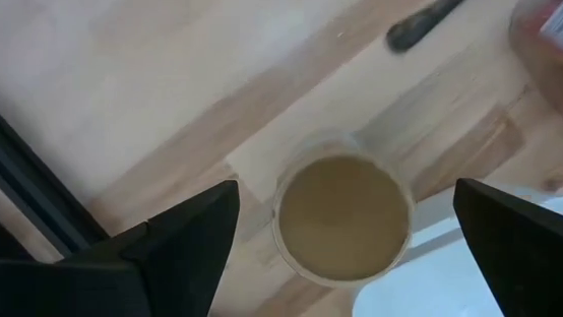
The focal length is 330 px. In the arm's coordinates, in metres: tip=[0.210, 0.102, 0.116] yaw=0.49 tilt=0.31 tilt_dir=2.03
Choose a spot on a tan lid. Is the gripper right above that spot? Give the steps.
Tan lid: pixel (343, 217)
Where the gripper would land: (346, 181)
Offset right in the image ≈ -0.001 m
Offset up in the image ≈ -0.017 m
Image right, in the arm's axes = (cos(yaw), sin(yaw)) = (cos(0.49), sin(0.49)) = (0.882, 0.471)
Image up, in the arm's axes = (-sin(yaw), cos(yaw)) = (-0.471, 0.882)
Move = offset right * image right + offset up * image up = -0.001 * (0.882, 0.471) + (-0.017) * (-0.471, 0.882) = (0.007, -0.015) m
Target = tip + move = (0.210, 0.102) + (0.007, -0.015) = (0.217, 0.087) m
Distance to move = sqrt(0.007^2 + (-0.015)^2) = 0.017 m
Lined up (within 0.02 m)? 0.017 < 0.02, so yes
